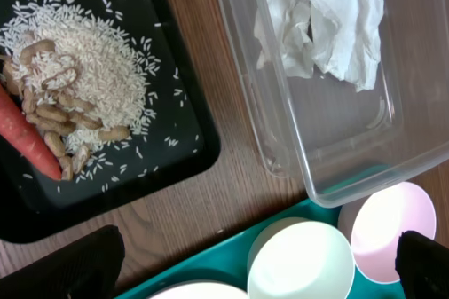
**Question:** From this vantage point, how far off is the pink bowl near (397, 210)? Report lengths in inches.
**Answer:** 14.5

**Question:** is the white cup near (302, 269) left of the jaws
Return a boolean.
**Answer:** false

**Question:** Does pointing the jaws straight at the white cup near (302, 269) require an upward or a downward shift in the gripper camera image?
**Answer:** down

**Question:** Measure how far the black tray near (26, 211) is from the gripper's fingertips. Report lengths in inches.
**Answer:** 10.2

**Question:** Give the horizontal offset in the image from the fingertips to the pink bowl near (397, 210). Report lengths in inches.
**Answer:** right by 6.9

